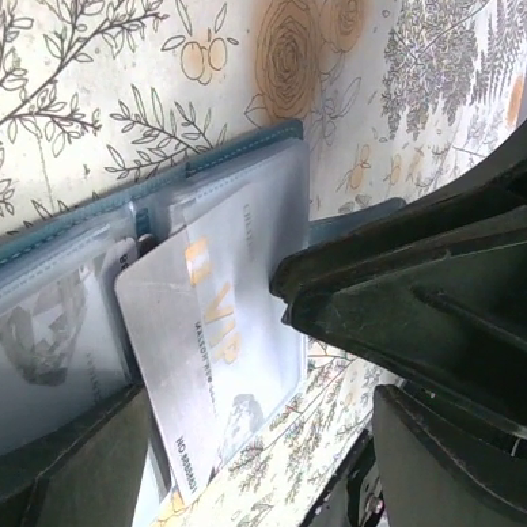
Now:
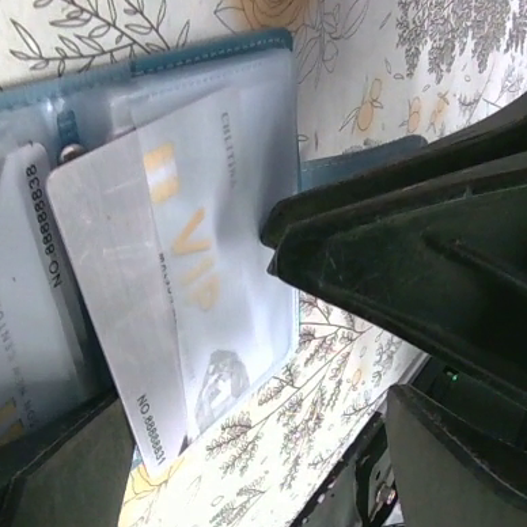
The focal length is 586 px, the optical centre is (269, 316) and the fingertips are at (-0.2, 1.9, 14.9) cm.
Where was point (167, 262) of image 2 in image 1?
[201, 329]
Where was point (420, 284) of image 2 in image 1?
[409, 328]
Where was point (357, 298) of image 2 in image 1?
[358, 341]
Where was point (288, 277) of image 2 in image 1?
[299, 326]
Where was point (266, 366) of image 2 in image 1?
[277, 402]
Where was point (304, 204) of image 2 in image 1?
[308, 261]
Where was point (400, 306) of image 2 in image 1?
[392, 346]
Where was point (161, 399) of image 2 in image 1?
[195, 439]
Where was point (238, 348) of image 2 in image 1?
[255, 391]
